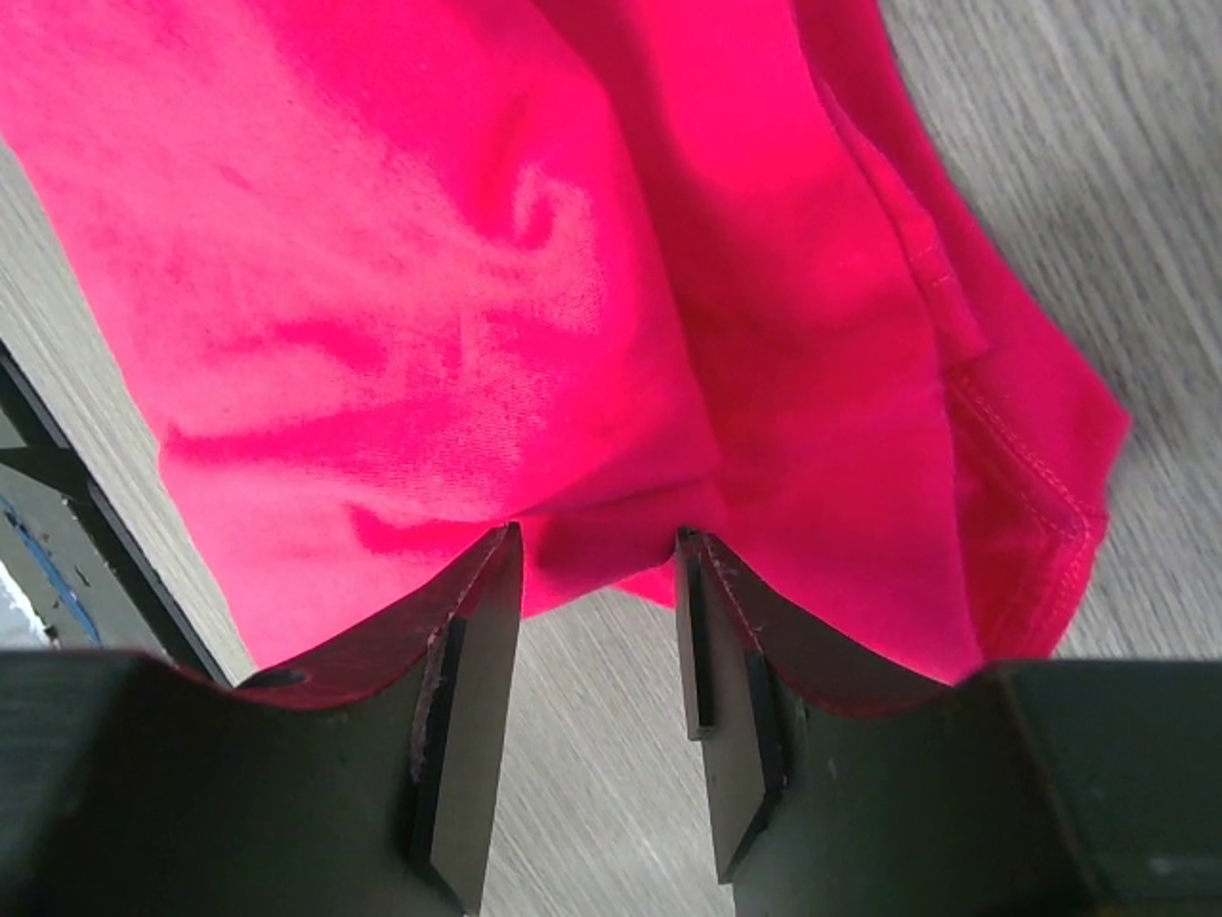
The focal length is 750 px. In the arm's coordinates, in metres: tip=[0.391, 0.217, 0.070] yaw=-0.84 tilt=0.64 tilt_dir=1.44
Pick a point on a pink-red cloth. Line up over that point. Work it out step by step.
Pink-red cloth: at (608, 276)
Where the gripper would land: (624, 523)
Error right in the image ≈ -0.004 m
Error up in the image ≈ 0.052 m
Image right, in the arm's axes = (cos(yaw), sin(yaw)) = (cos(-0.84), sin(-0.84)) = (0.667, -0.745)
Image up, in the arm's axes = (-sin(yaw), cos(yaw)) = (0.745, 0.667)
Move = error right × image right + error up × image up = -0.004 × (0.667, -0.745) + 0.052 × (0.745, 0.667) = (0.036, 0.038) m
New position = tip + move = (0.391, 0.217) + (0.036, 0.038) = (0.427, 0.255) m
Distance to move = √(0.036² + 0.038²) = 0.052 m
Lined up to begin with (within 0.02 m)? 0.052 ≥ 0.02, so no
